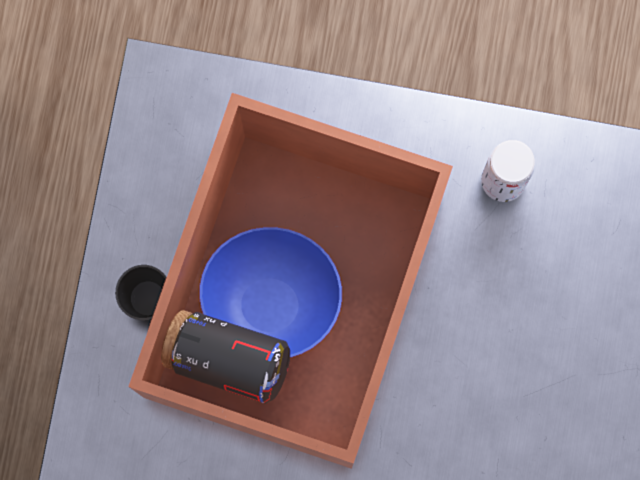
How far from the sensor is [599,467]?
9.207 ft

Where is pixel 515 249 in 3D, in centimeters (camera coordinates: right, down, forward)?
(27.0, 1.3, 284.9)

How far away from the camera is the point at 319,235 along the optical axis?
285.0 cm

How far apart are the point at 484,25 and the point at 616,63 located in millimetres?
238

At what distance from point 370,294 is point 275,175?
212mm

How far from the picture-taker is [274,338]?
2626mm

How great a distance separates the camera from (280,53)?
358.2 cm

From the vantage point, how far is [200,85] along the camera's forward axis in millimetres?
2883

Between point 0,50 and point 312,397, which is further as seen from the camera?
point 0,50

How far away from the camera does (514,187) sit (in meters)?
2.734

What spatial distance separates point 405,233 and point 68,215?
0.886 metres

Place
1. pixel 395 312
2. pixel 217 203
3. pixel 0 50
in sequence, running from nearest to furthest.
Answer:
pixel 395 312 → pixel 217 203 → pixel 0 50

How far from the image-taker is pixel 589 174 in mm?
2863

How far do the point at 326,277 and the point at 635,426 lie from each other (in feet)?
1.547

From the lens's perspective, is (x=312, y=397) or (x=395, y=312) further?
(x=312, y=397)

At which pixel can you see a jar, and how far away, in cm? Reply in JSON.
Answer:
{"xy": [508, 171], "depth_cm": 271.6}

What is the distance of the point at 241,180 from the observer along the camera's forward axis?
286.1 centimetres

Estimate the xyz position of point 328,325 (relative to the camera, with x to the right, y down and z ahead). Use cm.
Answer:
(1.1, 11.3, 272.2)
